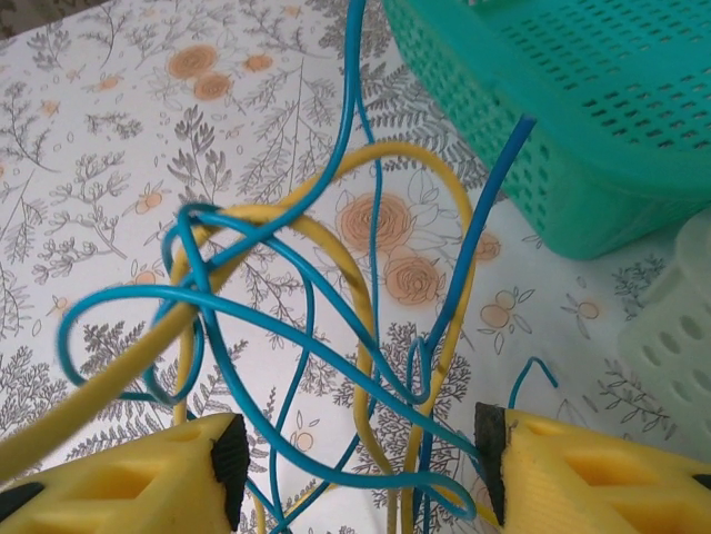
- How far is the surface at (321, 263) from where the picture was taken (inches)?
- 9.0in
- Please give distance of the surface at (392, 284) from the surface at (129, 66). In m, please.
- 0.290m
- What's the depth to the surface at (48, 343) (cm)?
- 22.4cm
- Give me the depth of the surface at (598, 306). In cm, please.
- 19.8cm
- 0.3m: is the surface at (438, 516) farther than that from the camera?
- Nope
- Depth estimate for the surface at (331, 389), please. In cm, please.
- 19.4cm
